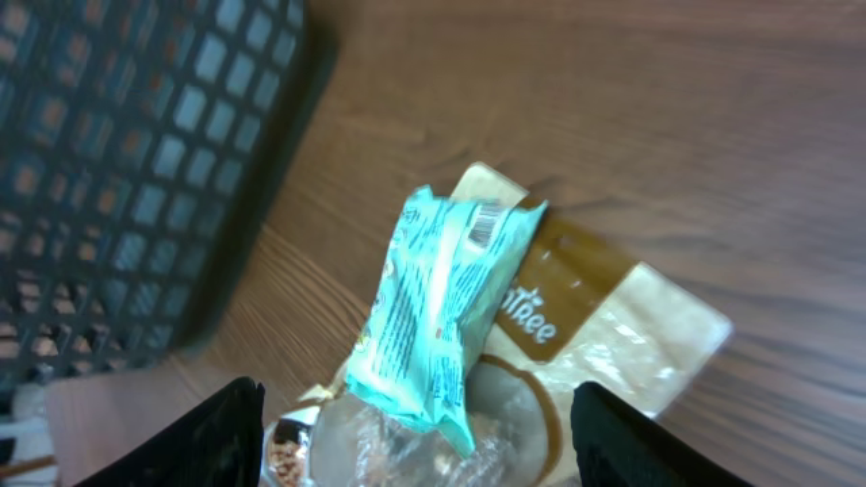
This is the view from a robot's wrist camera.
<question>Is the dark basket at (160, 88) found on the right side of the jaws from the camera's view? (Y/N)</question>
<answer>N</answer>
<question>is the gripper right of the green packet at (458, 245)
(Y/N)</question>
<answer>N</answer>
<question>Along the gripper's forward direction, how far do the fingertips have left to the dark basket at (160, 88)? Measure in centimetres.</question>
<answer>~22.0 centimetres</answer>
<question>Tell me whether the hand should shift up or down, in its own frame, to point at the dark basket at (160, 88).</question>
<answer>up</answer>
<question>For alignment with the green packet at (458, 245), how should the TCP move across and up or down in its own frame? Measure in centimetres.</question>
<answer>1.4 centimetres right, then 2.1 centimetres down</answer>
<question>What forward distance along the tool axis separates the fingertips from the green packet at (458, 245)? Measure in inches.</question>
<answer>~4.9 inches</answer>
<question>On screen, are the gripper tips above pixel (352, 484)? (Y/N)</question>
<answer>Y</answer>
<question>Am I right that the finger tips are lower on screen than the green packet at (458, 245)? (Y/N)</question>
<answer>Y</answer>
